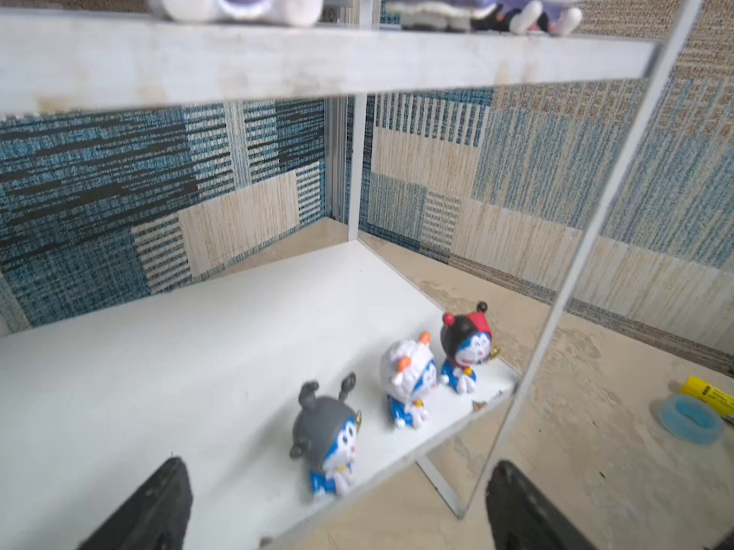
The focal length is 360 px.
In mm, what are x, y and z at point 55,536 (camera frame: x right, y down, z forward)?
(-130, 103, 143)

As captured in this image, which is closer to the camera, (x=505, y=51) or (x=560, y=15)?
(x=505, y=51)

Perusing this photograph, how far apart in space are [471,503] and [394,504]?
7.0 centimetres

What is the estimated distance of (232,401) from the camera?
0.202 meters

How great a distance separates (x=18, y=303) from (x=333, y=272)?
387 mm

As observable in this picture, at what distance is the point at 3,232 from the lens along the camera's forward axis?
367 millimetres

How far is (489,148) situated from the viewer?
0.602 metres

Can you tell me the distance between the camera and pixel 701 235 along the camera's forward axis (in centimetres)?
49.9

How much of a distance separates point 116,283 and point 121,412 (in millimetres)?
369

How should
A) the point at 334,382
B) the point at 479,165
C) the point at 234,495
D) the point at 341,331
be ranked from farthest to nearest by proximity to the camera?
the point at 479,165, the point at 341,331, the point at 334,382, the point at 234,495

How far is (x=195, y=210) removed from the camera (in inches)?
21.80

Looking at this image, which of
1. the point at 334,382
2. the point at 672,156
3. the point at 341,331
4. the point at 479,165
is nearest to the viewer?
the point at 334,382

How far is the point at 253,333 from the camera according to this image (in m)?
0.247

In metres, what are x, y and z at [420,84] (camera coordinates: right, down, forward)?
(0.013, -0.043, 0.087)

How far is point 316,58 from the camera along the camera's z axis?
7.1 centimetres

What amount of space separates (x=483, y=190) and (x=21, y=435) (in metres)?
0.634

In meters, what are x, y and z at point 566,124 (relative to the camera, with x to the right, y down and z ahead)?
(0.283, -0.202, 0.531)

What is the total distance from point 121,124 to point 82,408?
0.373 metres

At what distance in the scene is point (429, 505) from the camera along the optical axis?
1.072ft

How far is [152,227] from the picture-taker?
1.653 feet

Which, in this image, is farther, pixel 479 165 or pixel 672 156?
pixel 479 165

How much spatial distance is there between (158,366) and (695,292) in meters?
0.667

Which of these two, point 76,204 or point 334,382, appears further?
point 76,204
